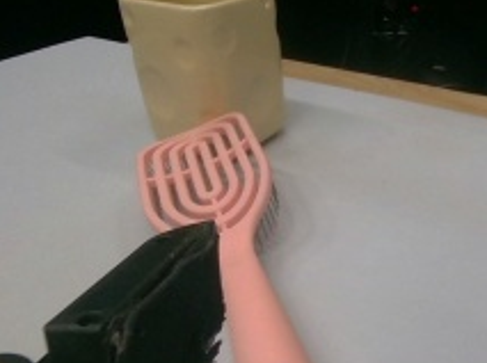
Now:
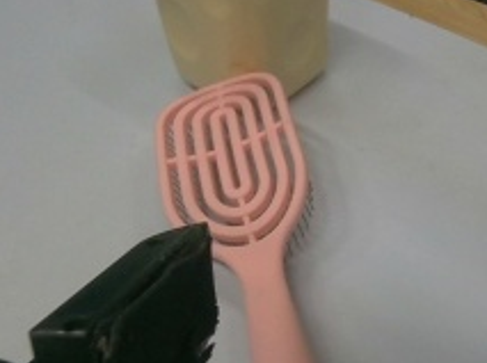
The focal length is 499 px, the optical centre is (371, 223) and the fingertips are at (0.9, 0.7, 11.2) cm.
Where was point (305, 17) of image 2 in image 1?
[262, 74]
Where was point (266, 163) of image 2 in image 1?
[235, 171]
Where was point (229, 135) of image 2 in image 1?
[202, 157]
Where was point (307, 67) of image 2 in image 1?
[268, 121]
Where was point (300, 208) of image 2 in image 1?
[266, 200]
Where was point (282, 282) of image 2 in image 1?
[253, 255]
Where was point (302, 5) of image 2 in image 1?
[259, 64]
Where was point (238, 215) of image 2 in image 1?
[212, 211]
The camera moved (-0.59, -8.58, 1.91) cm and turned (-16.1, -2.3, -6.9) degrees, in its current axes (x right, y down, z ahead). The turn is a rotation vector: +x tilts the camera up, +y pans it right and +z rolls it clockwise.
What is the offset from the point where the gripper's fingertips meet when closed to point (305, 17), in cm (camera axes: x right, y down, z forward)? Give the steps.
Same point in image 1: (262, 74)
Lens distortion: small
Corrected for the turn = (262, 74) rotated by (16.1, 2.3, 6.9) degrees = (299, -109)
Parallax in y = -109 - 17 = -126 px
Pixels from centre = -109 - 223 = -332 px
Depth = (focal length · move down - pixels from centre · move ahead) / parallax = (499 · (-8.58) - (-332) · 1.91) / (-126) = (-4281.42 - (-634.12)) / (-126) = -3647.3 / (-126) = 28.9 cm
Right of the camera = (x - centre x) · depth / focal length = (305 - 371) · 28.9 / 499 = -3.8 cm
Down from the camera = (y - centre y) · depth / focal length = (17 - 223) · 28.9 / 499 = -11.9 cm
Offset = (right, down, depth) - fingertips = (-3.8, -11.9, 28.9) - (0.9, 0.7, 11.2) = (-4.7, -12.6, 17.7) cm
Would closing now pinch that exact spot? no
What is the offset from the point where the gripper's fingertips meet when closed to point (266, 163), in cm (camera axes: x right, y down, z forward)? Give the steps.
Same point in image 1: (235, 171)
Lens distortion: small
Corrected for the turn = (235, 171) rotated by (16.1, 2.3, 6.9) degrees = (263, 6)
Parallax in y = 6 - 163 = -157 px
Pixels from centre = 6 - 223 = -217 px
Depth = (focal length · move down - pixels from centre · move ahead) / parallax = (499 · (-8.58) - (-217) · 1.91) / (-157) = (-4281.42 - (-414.47)) / (-157) = -3866.95 / (-157) = 24.6 cm
Right of the camera = (x - centre x) · depth / focal length = (266 - 371) · 24.6 / 499 = -5.2 cm
Down from the camera = (y - centre y) · depth / focal length = (163 - 223) · 24.6 / 499 = -3.0 cm
Offset = (right, down, depth) - fingertips = (-5.2, -3.0, 24.6) - (0.9, 0.7, 11.2) = (-6.1, -3.7, 13.4) cm
Would closing now pinch that exact spot? no
